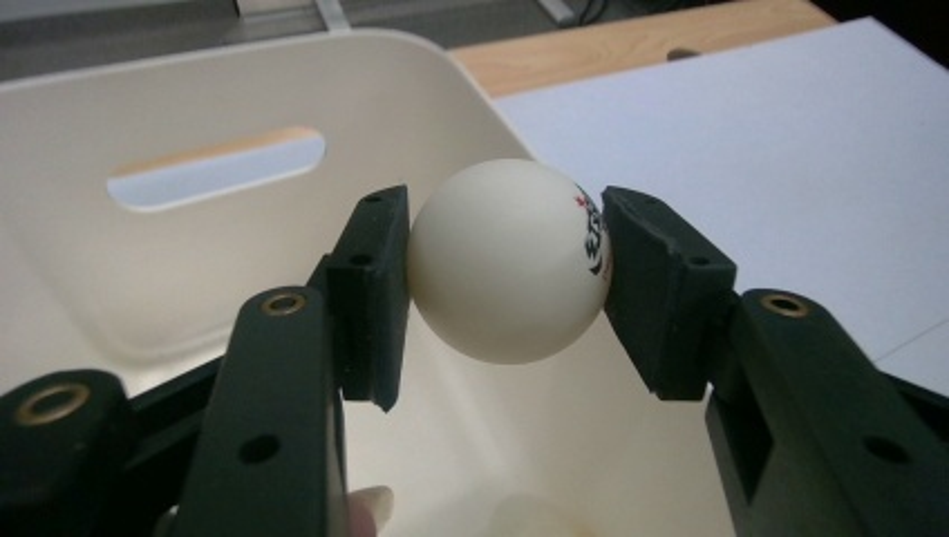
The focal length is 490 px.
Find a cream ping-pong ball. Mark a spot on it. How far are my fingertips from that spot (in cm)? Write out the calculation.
Where the fingertips would meet: at (495, 246), depth ~ 10.8 cm
Cream ping-pong ball: at (509, 240), depth ~ 9.1 cm
Forward = object depth - fingertip depth = 9.1 - 10.8 = -1.7 cm
Right of the fingertips ~ 0.2 cm
Down from the fingertips ~ 0.0 cm
Straight-line distance = sqrt(forward**2 + right**2 + down**2) = sqrt((-1.7)**2 + 0.2**2 + 0.0**2) = 1.7 cm
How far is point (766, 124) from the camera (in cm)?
42.7
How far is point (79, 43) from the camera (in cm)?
140.3
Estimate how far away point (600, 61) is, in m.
0.491
